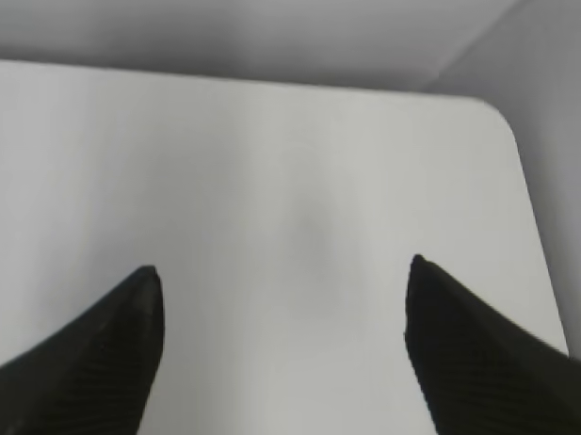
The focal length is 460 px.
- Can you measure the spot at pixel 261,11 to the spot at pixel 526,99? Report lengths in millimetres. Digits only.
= 195
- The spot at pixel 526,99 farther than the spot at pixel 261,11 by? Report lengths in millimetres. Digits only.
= 54
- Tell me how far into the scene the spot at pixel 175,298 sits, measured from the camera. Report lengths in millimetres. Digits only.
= 217
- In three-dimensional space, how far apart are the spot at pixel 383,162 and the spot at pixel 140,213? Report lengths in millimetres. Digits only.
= 141
